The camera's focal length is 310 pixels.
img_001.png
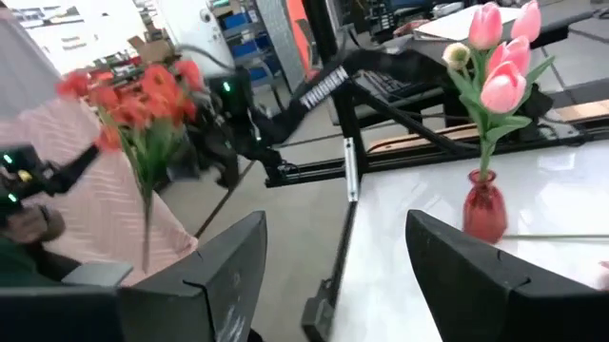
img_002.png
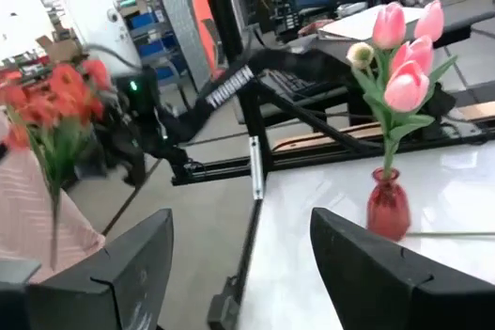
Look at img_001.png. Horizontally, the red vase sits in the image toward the right.
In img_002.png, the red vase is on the right.
